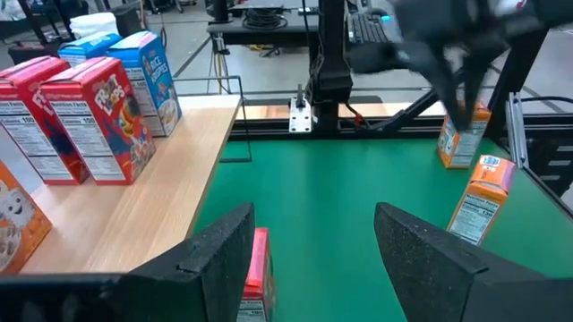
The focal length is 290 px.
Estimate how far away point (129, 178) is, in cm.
32.4
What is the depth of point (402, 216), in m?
0.090
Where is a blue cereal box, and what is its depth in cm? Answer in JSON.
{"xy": [88, 47], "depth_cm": 34.8}
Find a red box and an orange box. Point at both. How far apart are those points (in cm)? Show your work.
Red box: at (88, 93), depth ≈ 26.3 cm
Orange box: at (486, 193), depth ≈ 34.0 cm
Offset in the image plane ≈ 43.0 cm
Depth offset = 34.0 - 26.3 = 7.7 cm
Total distance = √(offset in the image plane² + depth offset²) = √(43.0² + 7.7²) = 43.7 cm
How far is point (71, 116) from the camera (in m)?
0.273
